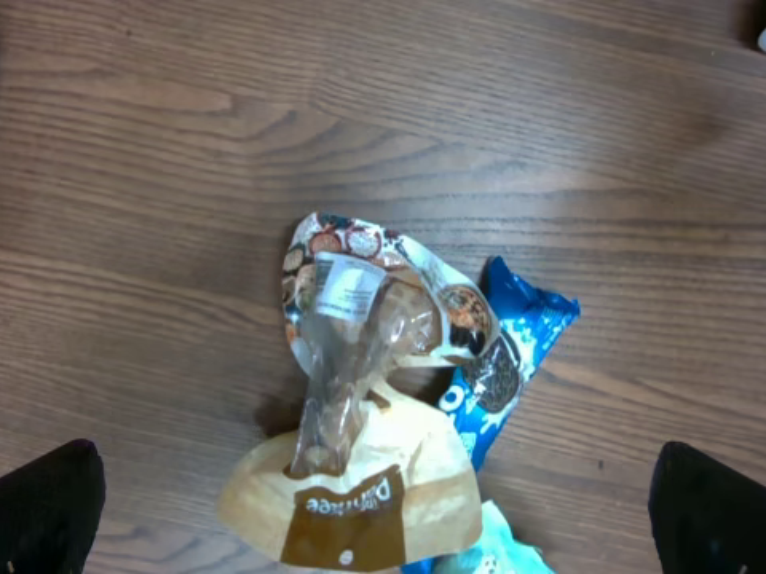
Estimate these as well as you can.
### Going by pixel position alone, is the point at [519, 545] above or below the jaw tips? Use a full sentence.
In the photo, the point at [519, 545] is below the jaw tips.

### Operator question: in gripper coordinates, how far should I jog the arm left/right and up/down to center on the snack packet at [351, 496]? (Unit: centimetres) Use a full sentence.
The sideways and vertical offset from the gripper's axis to the snack packet at [351, 496] is 0.9 centimetres left and 16.1 centimetres down.

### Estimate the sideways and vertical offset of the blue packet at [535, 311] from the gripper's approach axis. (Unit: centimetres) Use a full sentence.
The in-plane displacement from the gripper axis to the blue packet at [535, 311] amounts to 9.6 centimetres right and 7.1 centimetres down.

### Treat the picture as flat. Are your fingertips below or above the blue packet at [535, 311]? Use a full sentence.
The fingertips appear below the blue packet at [535, 311] in the picture.

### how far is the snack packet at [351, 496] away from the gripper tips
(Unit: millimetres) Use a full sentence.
The straight-line distance between the gripper tips and the snack packet at [351, 496] is 213 millimetres.

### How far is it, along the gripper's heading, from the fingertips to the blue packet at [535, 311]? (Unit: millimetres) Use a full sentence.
The fingertips would draw even with the blue packet at [535, 311] after a forward move of 192 millimetres.

